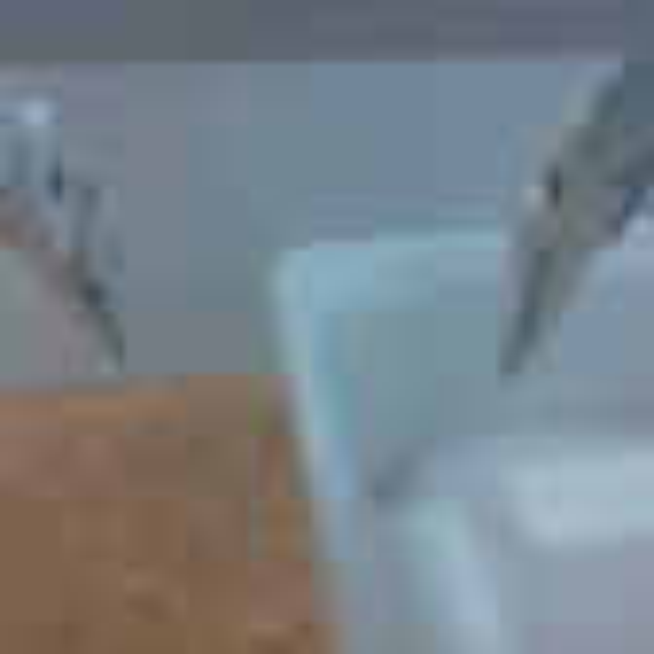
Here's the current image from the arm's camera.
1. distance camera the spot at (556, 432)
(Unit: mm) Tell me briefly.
In this image, the depth of the spot at (556, 432) is roughly 388 mm.
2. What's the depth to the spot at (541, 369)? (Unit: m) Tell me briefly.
Along the camera's viewing axis, the spot at (541, 369) is 0.380 m out.
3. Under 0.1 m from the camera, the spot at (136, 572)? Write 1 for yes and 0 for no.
0
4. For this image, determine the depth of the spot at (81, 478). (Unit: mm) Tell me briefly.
Along the camera's viewing axis, the spot at (81, 478) is 356 mm out.
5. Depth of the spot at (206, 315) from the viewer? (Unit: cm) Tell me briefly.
The range from the camera to the spot at (206, 315) is 41.0 cm.
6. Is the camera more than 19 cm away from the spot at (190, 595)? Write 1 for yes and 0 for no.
1
